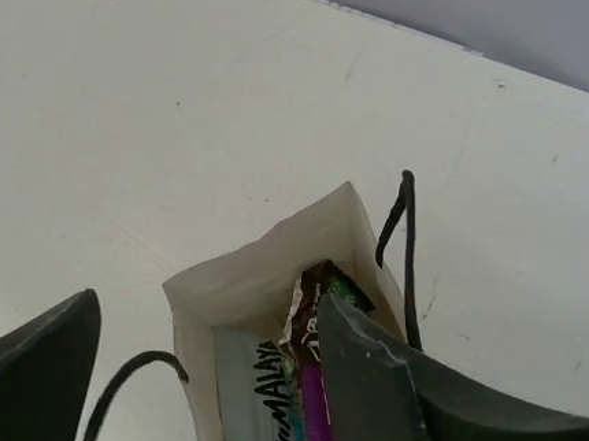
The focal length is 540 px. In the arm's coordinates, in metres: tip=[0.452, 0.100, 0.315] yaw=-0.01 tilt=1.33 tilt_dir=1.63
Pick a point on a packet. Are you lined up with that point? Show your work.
Packet: at (262, 419)
Spot straight below the gripper: (294, 393)
Gap right in the picture ≈ -0.014 m
Gap up in the picture ≈ -0.014 m
Picture right, in the arm's axes = (cos(yaw), sin(yaw)) = (cos(-0.01), sin(-0.01)) = (1.000, -0.010)
Picture up, in the arm's axes = (-sin(yaw), cos(yaw)) = (0.010, 1.000)
Move = gap right × picture right + gap up × picture up = -0.014 × (1.000, -0.010) + (-0.014) × (0.010, 1.000) = (-0.014, -0.014) m
Target = tip + move = (0.452, 0.100) + (-0.014, -0.014) = (0.438, 0.086) m
Length of the move = √((-0.014)² + (-0.014)²) = 0.01980 m
Lined up (within 0.02 m)? 0.01980 < 0.02, so yes
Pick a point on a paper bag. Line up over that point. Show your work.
Paper bag: at (240, 289)
Spot straight below the gripper: (294, 393)
Gap right in the picture ≈ -0.019 m
Gap up in the picture ≈ 0.047 m
Picture right, in the arm's axes = (cos(yaw), sin(yaw)) = (cos(-0.01), sin(-0.01)) = (1.000, -0.010)
Picture up, in the arm's axes = (-sin(yaw), cos(yaw)) = (0.010, 1.000)
Move = gap right × picture right + gap up × picture up = -0.019 × (1.000, -0.010) + 0.047 × (0.010, 1.000) = (-0.019, 0.047) m
Target = tip + move = (0.452, 0.100) + (-0.019, 0.047) = (0.433, 0.147) m
Length of the move = √((-0.019)² + 0.047²) = 0.051 m
Already lined up (within 0.02 m)? 0.051 ≥ 0.02, so no
